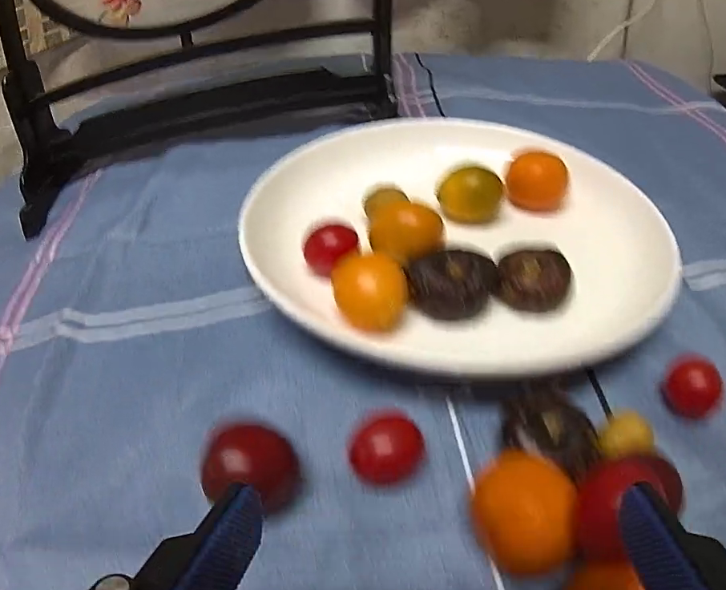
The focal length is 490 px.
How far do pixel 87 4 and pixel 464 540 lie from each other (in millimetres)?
475

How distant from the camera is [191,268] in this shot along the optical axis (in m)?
0.31

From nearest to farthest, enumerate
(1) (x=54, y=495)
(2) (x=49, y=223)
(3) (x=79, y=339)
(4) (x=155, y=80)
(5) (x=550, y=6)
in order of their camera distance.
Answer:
(1) (x=54, y=495), (3) (x=79, y=339), (2) (x=49, y=223), (4) (x=155, y=80), (5) (x=550, y=6)

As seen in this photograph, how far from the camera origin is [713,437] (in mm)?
184

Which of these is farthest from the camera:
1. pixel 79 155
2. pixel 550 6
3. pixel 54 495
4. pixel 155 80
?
pixel 550 6

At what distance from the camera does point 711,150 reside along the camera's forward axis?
0.41 metres

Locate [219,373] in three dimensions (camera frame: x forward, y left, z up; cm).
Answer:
(23.9, 7.3, -3.8)

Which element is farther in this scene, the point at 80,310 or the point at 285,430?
the point at 80,310

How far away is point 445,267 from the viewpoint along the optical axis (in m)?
0.24

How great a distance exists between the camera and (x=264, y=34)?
0.38 m

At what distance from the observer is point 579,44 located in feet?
3.33

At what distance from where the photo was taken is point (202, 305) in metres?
0.28

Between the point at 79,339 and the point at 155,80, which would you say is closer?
the point at 79,339

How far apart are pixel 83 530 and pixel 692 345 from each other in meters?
0.32

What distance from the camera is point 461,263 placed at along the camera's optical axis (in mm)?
243

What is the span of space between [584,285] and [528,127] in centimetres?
23.9

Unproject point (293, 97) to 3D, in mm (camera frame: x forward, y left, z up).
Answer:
(422, 67, 180)

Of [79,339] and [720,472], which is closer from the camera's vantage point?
[720,472]

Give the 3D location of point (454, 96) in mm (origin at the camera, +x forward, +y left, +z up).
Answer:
(503, -93, 219)

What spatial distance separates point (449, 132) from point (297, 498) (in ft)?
0.96

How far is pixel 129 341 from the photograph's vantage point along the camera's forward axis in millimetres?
261

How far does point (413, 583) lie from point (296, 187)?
25.2 cm

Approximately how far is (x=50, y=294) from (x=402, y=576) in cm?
29.6
